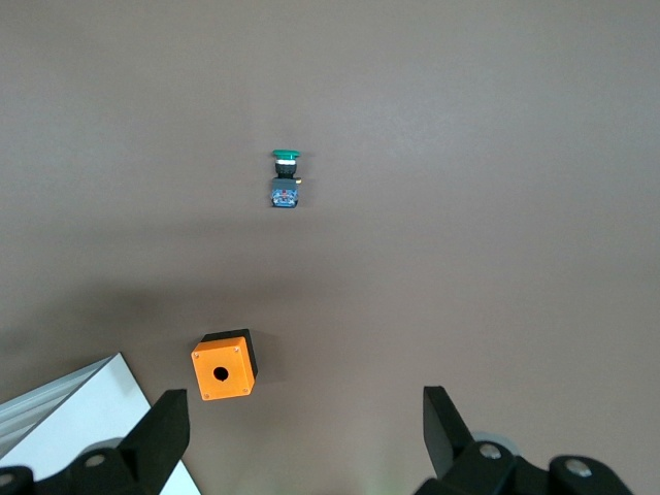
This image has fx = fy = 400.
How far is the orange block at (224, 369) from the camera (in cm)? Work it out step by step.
True size: about 9.5 cm
Endpoints: (218, 333), (230, 396)
Size in the image = sqrt((230 - 218)^2 + (396 - 333)^2) = 64 px
Distance = focal length * true size / size in the image = 400 * 9.5 / 64 = 59.4 cm
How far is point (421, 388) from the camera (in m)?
0.641
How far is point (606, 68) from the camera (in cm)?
53.9
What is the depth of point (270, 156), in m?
0.569
